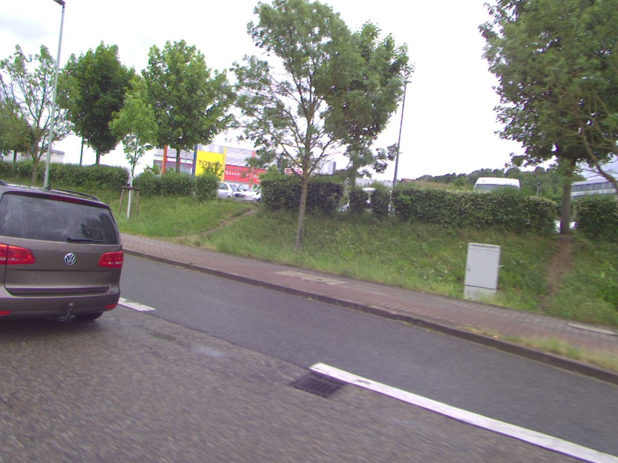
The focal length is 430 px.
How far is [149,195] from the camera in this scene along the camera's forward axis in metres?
23.6

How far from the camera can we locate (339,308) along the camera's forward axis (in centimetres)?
814

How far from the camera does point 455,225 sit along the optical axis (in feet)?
49.1

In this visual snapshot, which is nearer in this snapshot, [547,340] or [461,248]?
[547,340]

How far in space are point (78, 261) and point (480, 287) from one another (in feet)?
31.4

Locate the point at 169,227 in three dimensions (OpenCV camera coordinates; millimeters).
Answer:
(-5878, -170, 18290)

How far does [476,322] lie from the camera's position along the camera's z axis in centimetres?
767

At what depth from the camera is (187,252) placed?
13.6m

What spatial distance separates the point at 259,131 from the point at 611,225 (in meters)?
11.2

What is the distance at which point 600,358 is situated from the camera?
19.3ft

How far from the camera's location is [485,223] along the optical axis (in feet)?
48.0

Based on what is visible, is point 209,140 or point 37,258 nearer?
point 37,258

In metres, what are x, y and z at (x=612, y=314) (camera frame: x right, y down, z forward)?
(6.54, 1.72, 9.18)

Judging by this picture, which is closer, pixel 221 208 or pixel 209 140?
pixel 221 208

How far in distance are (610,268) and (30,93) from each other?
1088 inches

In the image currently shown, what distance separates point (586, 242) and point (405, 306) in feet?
25.5

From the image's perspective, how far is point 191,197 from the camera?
72.0 ft

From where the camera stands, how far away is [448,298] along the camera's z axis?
1034 centimetres

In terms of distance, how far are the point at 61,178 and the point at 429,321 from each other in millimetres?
28331

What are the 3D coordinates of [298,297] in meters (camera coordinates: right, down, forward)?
(-0.22, 1.30, 8.80)

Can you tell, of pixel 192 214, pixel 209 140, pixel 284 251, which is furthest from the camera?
pixel 209 140

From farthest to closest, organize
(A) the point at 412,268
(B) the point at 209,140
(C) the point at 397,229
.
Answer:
(B) the point at 209,140 > (C) the point at 397,229 > (A) the point at 412,268

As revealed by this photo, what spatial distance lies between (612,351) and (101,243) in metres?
6.95
